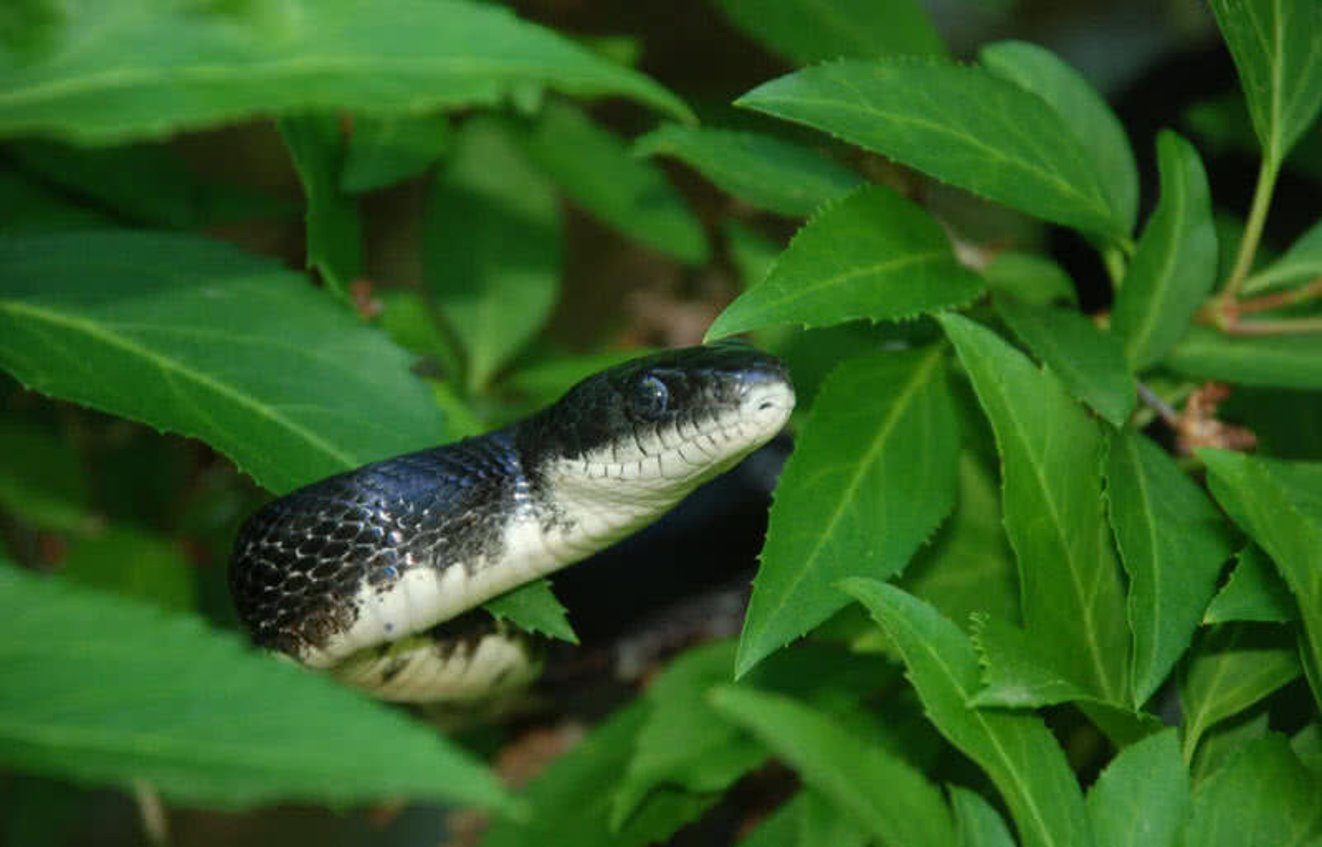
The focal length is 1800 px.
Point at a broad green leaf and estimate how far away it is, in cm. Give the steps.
Location: (1053, 512)
Edge pixels: (990, 331), (1109, 700)
Span in pixels = √((1109 - 990)² + (700 - 331)²) = 388 px
Real span ≈ 5.3 cm
Depth = focal length × real span / span in pixels = 1800 × 5.3 / 388 = 24.6 cm
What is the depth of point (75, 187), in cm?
32.5
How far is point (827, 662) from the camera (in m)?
0.288
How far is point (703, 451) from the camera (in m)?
0.276
